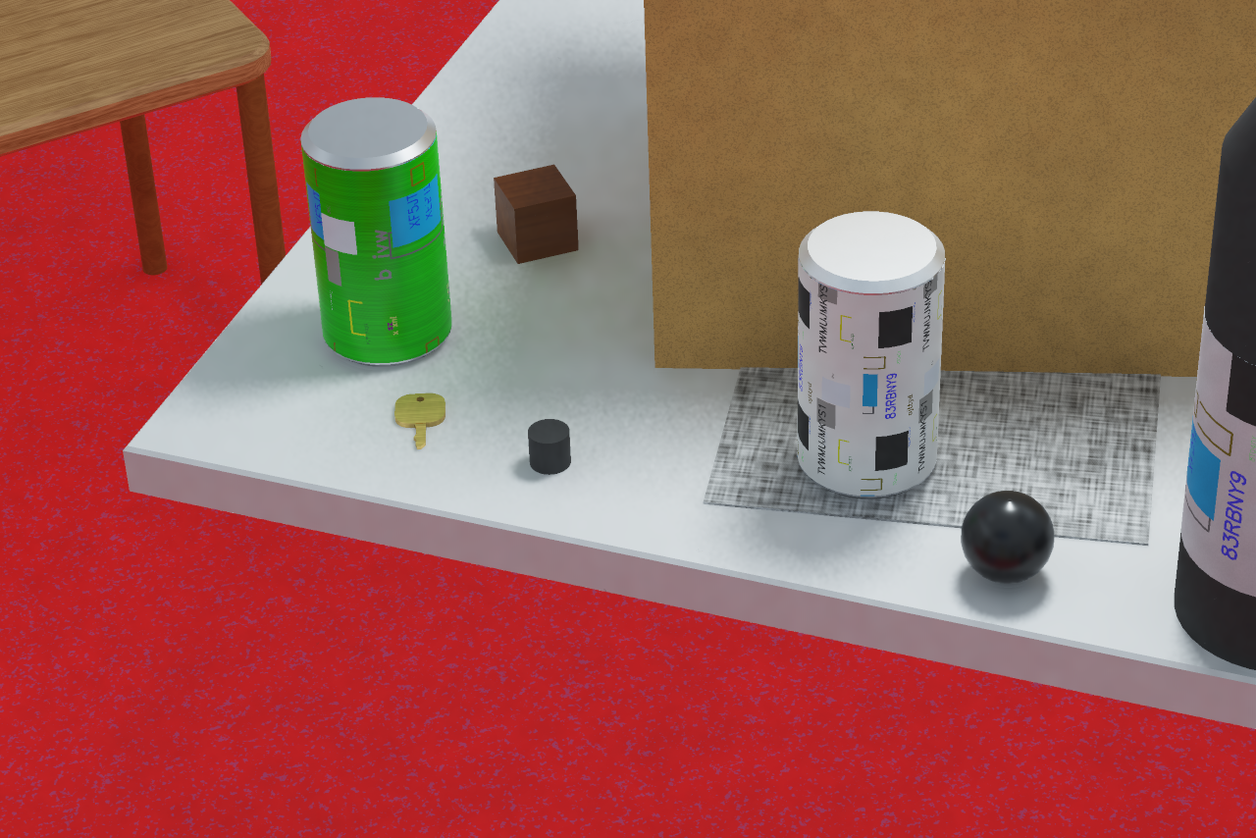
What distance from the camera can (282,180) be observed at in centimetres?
340.7

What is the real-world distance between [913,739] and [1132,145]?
1.321 m

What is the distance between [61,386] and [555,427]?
5.948 feet

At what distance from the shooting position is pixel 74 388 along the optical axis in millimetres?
3072

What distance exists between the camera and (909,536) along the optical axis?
131.2cm

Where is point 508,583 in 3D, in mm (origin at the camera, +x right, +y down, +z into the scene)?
(-116, 160, 2782)

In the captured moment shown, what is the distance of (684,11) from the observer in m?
1.307

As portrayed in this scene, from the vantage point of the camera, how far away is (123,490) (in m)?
2.922

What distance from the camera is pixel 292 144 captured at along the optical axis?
136.75 inches

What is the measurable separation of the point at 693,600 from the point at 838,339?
13.9 centimetres

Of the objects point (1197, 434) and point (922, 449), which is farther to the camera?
point (922, 449)

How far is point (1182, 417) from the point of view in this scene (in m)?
1.380

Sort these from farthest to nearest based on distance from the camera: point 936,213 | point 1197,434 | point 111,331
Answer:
point 111,331 > point 936,213 > point 1197,434

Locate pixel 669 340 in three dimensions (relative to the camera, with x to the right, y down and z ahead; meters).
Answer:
(0.021, -0.039, 1.416)

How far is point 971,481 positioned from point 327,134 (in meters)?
0.352

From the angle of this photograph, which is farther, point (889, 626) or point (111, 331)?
point (111, 331)

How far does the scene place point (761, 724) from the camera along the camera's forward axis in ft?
8.552

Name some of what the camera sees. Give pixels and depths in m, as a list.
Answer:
- cap (549,446): 1.348 m
